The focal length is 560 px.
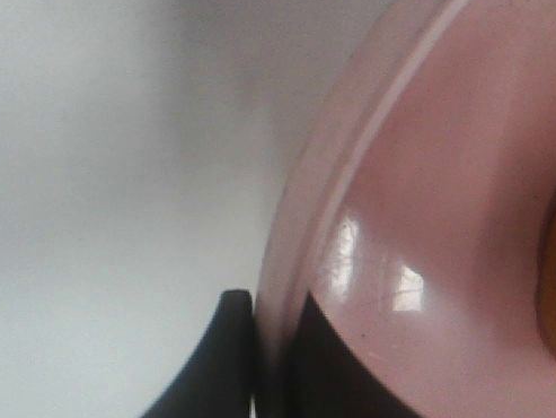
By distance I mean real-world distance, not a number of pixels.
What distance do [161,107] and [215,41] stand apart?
25 mm

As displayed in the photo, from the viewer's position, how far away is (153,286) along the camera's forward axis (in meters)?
0.18

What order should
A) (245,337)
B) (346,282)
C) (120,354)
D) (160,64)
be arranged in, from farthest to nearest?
(120,354) > (160,64) > (346,282) > (245,337)

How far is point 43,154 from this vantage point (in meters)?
0.15

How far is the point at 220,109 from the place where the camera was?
0.17 meters

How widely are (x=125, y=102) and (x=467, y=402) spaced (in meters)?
0.12

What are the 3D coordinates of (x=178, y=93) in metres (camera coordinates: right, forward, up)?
(-0.029, 0.163, 0.034)

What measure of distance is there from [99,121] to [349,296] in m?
0.09

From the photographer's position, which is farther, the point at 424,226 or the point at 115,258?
the point at 115,258

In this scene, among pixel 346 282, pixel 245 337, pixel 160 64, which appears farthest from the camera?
pixel 160 64

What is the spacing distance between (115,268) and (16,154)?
0.05 m

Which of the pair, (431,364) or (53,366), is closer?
(431,364)

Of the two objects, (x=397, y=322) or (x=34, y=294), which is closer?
(x=397, y=322)

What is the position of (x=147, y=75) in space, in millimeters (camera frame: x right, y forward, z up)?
(-37, 157, 38)

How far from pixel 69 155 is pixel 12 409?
0.09 meters

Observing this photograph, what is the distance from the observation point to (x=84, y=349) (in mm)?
182

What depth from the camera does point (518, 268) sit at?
14.8 centimetres

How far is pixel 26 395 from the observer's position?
18.0cm

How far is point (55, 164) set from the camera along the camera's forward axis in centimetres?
15.6

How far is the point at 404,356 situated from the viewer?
14.0cm

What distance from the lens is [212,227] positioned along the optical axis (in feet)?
0.61

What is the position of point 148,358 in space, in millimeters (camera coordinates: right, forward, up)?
(-44, 194, -51)
